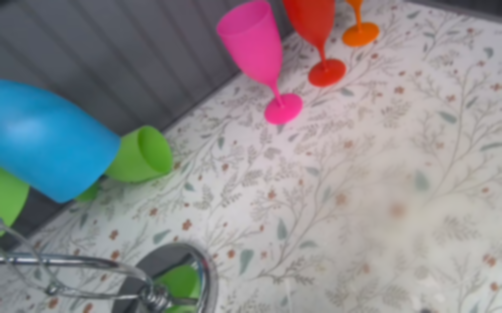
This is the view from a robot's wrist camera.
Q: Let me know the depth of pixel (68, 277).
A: 19.9 in
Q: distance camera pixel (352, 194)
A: 14.1 in
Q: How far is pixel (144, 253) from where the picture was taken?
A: 18.3 in
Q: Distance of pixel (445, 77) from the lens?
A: 15.8 in
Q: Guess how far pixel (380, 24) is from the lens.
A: 21.6 in
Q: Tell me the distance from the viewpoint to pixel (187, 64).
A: 25.1 in
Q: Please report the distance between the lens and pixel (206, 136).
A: 22.4 in
